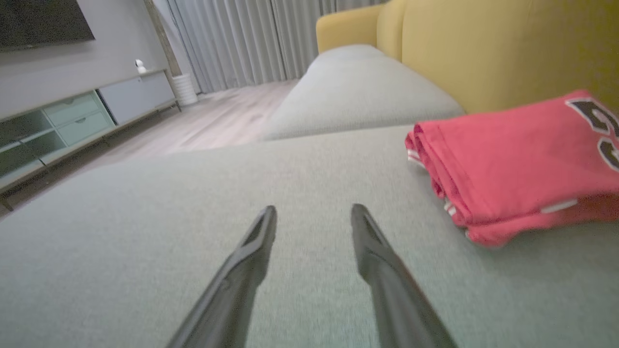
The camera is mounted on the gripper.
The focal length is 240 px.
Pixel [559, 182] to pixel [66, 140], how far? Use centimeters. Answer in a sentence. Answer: The vector from pixel [559, 182] to pixel [66, 140] has a length of 252.5 centimeters.
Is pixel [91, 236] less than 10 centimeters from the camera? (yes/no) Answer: no
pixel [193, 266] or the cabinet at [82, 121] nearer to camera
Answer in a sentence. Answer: Of pixel [193, 266] and the cabinet at [82, 121], nearest the camera position is pixel [193, 266].
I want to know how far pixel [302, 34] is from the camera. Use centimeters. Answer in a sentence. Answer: From the viewpoint of this photo, pixel [302, 34] is 327.6 centimeters away.
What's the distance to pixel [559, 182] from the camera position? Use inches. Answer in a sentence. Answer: Pixel [559, 182] sits 6.6 inches from the camera.
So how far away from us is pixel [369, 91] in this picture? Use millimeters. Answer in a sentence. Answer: Pixel [369, 91] lies at roughly 715 millimeters from the camera.
